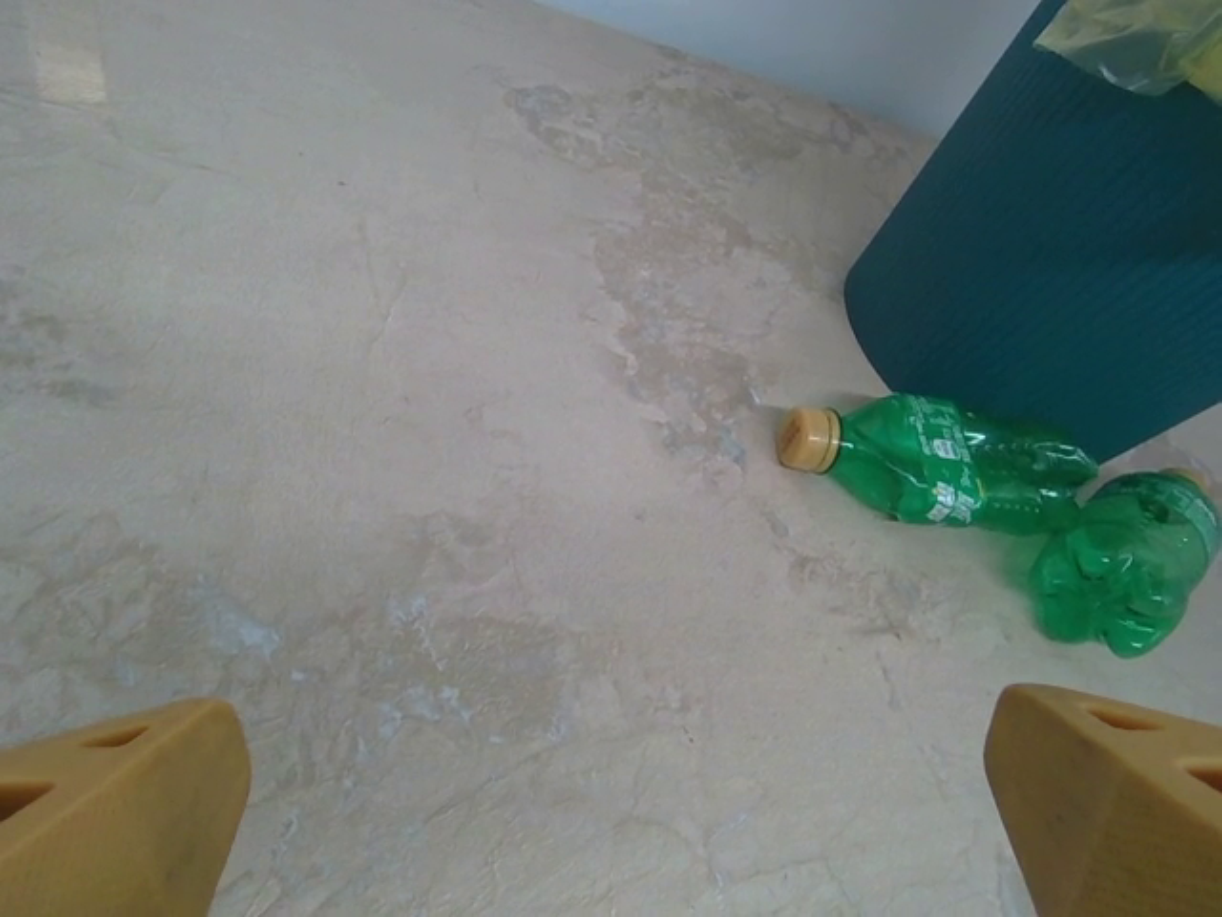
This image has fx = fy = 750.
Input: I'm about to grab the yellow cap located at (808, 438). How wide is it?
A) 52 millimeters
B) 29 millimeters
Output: B
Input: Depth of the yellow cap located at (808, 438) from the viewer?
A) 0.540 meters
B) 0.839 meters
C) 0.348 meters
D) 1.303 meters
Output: C
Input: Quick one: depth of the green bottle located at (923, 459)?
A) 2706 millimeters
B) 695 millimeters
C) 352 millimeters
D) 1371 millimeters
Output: C
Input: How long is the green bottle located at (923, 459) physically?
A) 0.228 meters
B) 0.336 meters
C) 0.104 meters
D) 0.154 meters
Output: D
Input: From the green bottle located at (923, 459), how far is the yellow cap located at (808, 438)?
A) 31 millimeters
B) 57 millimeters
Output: B
